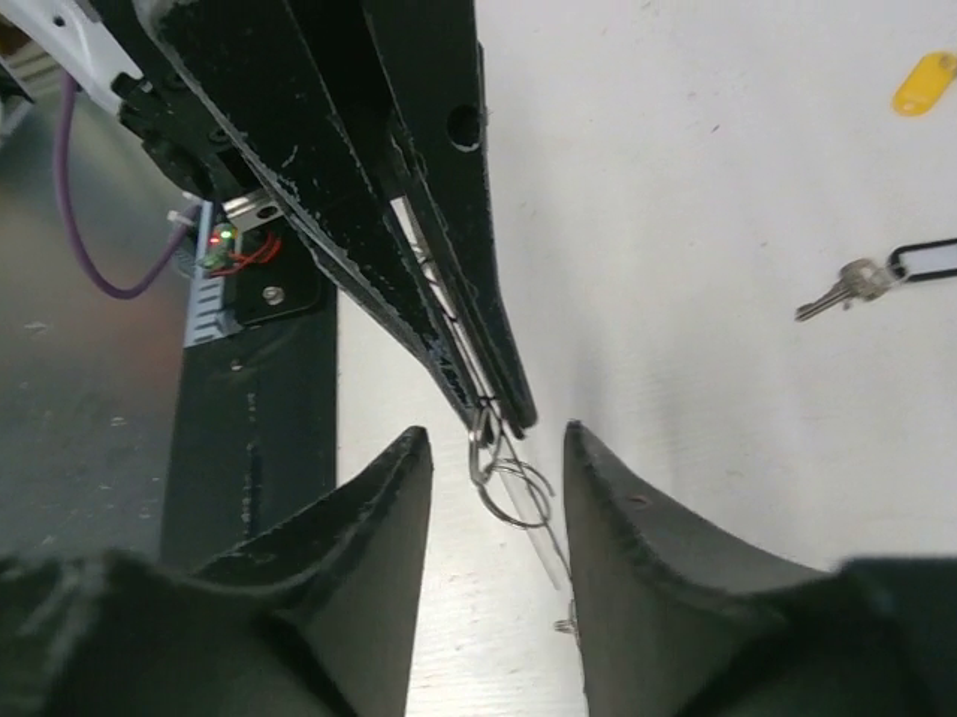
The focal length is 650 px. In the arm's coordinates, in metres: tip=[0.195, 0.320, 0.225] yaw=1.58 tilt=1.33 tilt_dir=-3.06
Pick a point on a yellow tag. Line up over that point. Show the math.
Yellow tag: at (930, 78)
Where the gripper would land: (611, 565)
Error right in the image ≈ 0.215 m
Error up in the image ≈ 0.273 m
Image right, in the arm's axes = (cos(yaw), sin(yaw)) = (cos(1.58), sin(1.58)) = (-0.009, 1.000)
Image up, in the arm's axes = (-sin(yaw), cos(yaw)) = (-1.000, -0.009)
Move = error right × image right + error up × image up = 0.215 × (-0.009, 1.000) + 0.273 × (-1.000, -0.009) = (-0.275, 0.213) m
New position = tip + move = (0.195, 0.320) + (-0.275, 0.213) = (-0.080, 0.533) m
Length of the move = √((-0.275)² + 0.213²) = 0.348 m
Lined up before moving (within 0.02 m)? 0.348 ≥ 0.02, so no
